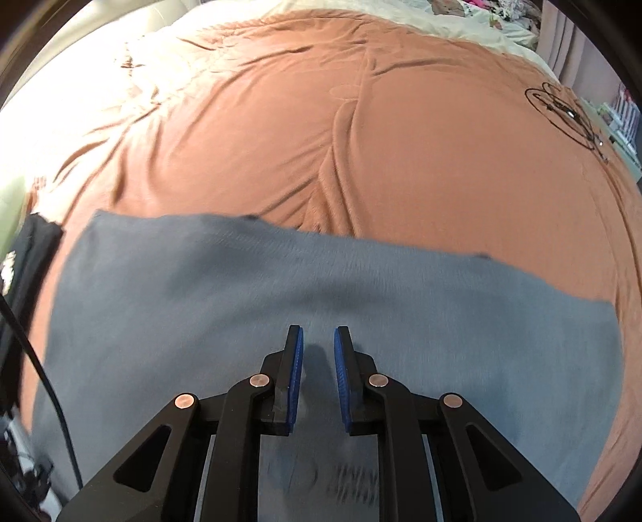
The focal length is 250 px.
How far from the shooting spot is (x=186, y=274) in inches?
6.76

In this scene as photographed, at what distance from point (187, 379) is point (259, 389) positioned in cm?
8.2

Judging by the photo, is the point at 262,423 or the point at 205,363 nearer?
the point at 262,423

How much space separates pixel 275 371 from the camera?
0.10 meters

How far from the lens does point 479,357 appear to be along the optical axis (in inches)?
4.95

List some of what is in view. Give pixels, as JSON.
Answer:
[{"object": "grey garment", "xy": [280, 281]}, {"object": "orange blanket", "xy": [401, 140]}]

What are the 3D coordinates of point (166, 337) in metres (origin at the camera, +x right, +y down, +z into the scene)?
(-0.105, 0.045, 0.149)

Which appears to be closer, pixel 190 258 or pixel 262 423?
pixel 262 423

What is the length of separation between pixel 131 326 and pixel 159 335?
0.03m

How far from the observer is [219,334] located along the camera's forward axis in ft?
0.48

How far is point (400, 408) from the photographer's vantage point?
0.239ft

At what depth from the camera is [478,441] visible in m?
0.06

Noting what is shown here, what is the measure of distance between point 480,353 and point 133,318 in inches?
9.73

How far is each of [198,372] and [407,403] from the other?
0.397ft

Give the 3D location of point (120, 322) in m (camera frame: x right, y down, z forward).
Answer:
(-0.160, 0.041, 0.158)

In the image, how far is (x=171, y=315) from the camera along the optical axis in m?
0.16

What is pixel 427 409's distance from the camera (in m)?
0.08
